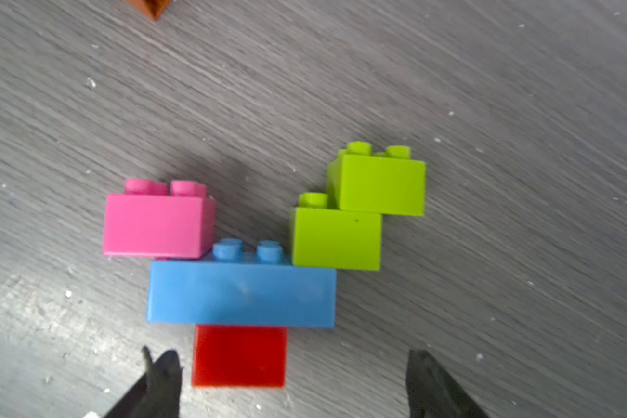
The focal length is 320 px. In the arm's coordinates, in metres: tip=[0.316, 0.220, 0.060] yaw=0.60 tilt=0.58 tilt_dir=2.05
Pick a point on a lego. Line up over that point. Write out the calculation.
Lego: at (234, 288)
Where the gripper would land: (301, 317)
Gap right in the picture ≈ -0.026 m
Gap up in the picture ≈ 0.018 m
Picture right, in the arm's axes = (cos(yaw), sin(yaw)) = (cos(0.60), sin(0.60)) = (0.825, 0.565)
Picture up, in the arm's axes = (-sin(yaw), cos(yaw)) = (-0.565, 0.825)
Move = gap right × picture right + gap up × picture up = -0.026 × (0.825, 0.565) + 0.018 × (-0.565, 0.825) = (-0.032, 0.000) m
Target = tip + move = (0.316, 0.220) + (-0.032, 0.000) = (0.284, 0.220) m
Length of the move = √((-0.032)² + 0.000²) = 0.032 m
Lined up before moving (within 0.02 m)? 0.032 ≥ 0.02, so no
